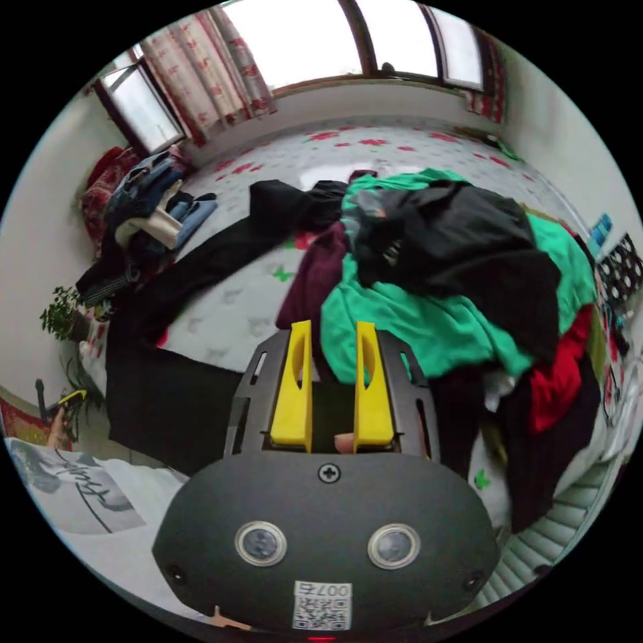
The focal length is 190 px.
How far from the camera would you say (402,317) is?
26.8 centimetres

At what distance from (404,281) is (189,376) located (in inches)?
19.07

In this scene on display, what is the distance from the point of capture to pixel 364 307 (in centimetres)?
30.9

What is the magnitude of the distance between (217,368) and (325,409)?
0.815ft

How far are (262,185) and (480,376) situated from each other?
688mm

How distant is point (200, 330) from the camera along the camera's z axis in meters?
0.423

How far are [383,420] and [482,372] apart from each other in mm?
263

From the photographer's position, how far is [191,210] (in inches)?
25.01

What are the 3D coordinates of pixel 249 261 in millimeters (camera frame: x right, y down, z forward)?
(-204, -183, 481)

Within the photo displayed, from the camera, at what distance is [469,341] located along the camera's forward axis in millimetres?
207

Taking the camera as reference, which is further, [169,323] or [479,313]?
[169,323]

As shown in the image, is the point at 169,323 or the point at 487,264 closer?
the point at 487,264

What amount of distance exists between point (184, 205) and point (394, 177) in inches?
32.46

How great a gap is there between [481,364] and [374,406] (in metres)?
0.253

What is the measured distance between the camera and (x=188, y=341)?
1.371ft

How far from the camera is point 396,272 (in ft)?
0.934

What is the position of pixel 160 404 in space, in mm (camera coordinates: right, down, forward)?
(-417, 195, 352)

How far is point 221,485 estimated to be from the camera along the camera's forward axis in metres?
0.038

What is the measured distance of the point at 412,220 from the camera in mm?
261

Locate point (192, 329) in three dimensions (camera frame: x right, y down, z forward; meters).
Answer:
(-0.347, 0.003, 0.432)

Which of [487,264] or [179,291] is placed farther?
[179,291]
